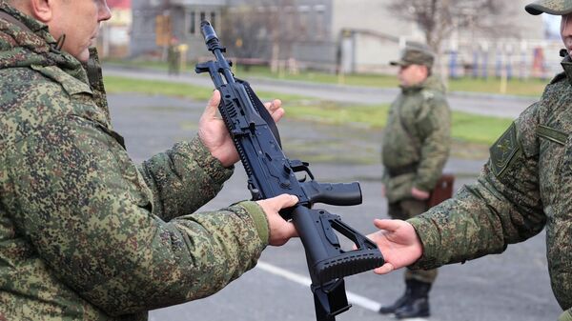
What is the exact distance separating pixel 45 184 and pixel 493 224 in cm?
185

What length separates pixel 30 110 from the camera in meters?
2.33

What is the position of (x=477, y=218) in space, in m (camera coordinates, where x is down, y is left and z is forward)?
(0.22, -0.72, 3.54)

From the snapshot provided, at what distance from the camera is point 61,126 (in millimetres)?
2320

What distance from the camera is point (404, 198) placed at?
7320mm

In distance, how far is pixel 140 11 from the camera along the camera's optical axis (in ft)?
188

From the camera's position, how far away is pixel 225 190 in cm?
1161

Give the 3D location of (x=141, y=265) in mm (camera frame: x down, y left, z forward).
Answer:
(265, 365, 2387)

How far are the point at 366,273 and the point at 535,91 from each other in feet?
86.8

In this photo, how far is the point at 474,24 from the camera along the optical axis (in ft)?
123

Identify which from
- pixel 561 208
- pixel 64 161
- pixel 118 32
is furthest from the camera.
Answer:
pixel 118 32

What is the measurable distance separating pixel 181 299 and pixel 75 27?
2.62 feet

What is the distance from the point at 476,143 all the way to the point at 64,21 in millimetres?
15443

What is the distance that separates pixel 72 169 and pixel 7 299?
0.41m

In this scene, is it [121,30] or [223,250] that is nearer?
[223,250]

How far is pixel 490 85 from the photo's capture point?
37.0m

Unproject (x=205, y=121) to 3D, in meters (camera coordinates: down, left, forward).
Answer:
(-0.14, 0.29, 3.35)

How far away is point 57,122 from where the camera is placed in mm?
2320

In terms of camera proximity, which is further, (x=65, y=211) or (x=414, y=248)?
(x=414, y=248)

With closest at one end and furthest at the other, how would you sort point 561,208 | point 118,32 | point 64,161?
point 64,161, point 561,208, point 118,32

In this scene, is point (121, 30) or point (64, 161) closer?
point (64, 161)

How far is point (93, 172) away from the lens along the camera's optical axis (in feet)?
7.63

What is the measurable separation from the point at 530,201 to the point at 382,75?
41402 mm
